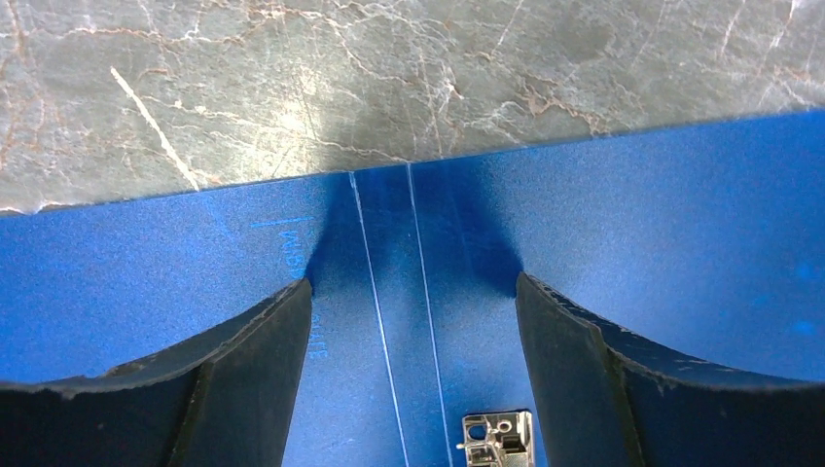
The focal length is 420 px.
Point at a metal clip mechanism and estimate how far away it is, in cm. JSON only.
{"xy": [496, 445], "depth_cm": 16.6}
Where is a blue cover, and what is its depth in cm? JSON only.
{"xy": [665, 221], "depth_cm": 13.6}
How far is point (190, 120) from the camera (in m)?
0.127
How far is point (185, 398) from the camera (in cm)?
6.7
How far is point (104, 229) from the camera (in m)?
0.140
